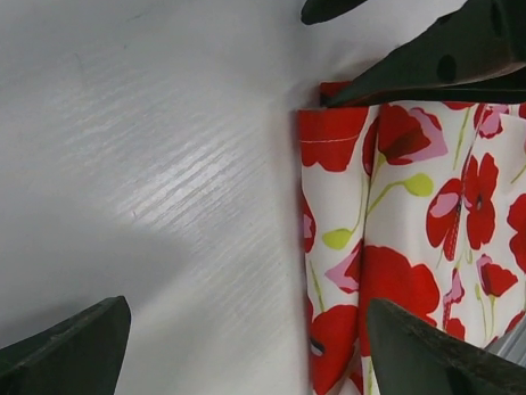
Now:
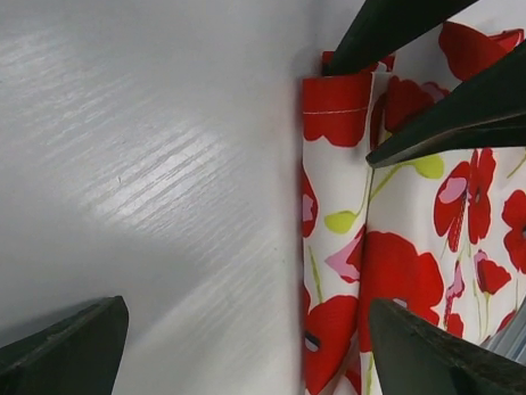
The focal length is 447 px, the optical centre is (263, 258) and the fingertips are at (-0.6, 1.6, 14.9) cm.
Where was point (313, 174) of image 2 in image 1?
[311, 196]
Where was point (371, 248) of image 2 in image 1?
[368, 261]
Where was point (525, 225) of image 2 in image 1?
out of view
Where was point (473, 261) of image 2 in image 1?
[475, 266]
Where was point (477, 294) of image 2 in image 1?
[481, 297]
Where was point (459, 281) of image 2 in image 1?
[458, 287]
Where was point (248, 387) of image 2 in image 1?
[259, 389]
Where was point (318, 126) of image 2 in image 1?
[313, 154]
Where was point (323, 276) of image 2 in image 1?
[324, 287]
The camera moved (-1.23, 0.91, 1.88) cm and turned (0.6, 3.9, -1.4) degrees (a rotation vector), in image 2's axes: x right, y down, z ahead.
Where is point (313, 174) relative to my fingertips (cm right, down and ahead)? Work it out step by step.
Match in image 1: (311, 196)
Lens distortion: small
With the camera's turn undone = (311, 196) rotated by (-0.6, -3.9, 1.4) degrees = (282, 202)
Shift in x = 282 - 313 = -31 px
Pixels from centre = 282 - 263 = 19 px
Depth = (focal length × move right - pixels from centre × move ahead) / shift = (447 × (-1.23) - 19 × 1.88) / (-31) = (-549.81 - 35.72) / (-31) = -585.53 / (-31) = 18.9 cm
Right of the camera = (x - centre x) × depth / focal length = (313 - 263) × 18.9 / 447 = 2.1 cm
Down from the camera = (y - centre y) × depth / focal length = (174 - 258) × 18.9 / 447 = -3.6 cm
Offset = (right, down, depth) - fingertips = (2.1, -3.6, 18.9) - (-0.6, 1.6, 14.9) = (2.7, -5.2, 4.0) cm
Would the fingertips close on that exact spot? no
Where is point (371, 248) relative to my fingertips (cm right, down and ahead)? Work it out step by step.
Match in image 1: (368, 261)
Lens distortion: small
With the camera's turn undone = (368, 261) rotated by (-0.6, -3.9, 1.4) degrees = (336, 268)
Shift in x = 336 - 371 = -35 px
Pixels from centre = 336 - 263 = 73 px
Depth = (focal length × move right - pixels from centre × move ahead) / shift = (447 × (-1.23) - 73 × 1.88) / (-35) = (-549.81 - 137.24) / (-35) = -687.05 / (-35) = 19.6 cm
Right of the camera = (x - centre x) × depth / focal length = (371 - 263) × 19.6 / 447 = 4.7 cm
Down from the camera = (y - centre y) × depth / focal length = (248 - 258) × 19.6 / 447 = -0.4 cm
Offset = (right, down, depth) - fingertips = (4.7, -0.4, 19.6) - (-0.6, 1.6, 14.9) = (5.3, -2.0, 4.7) cm
Would the fingertips close on that exact spot? no
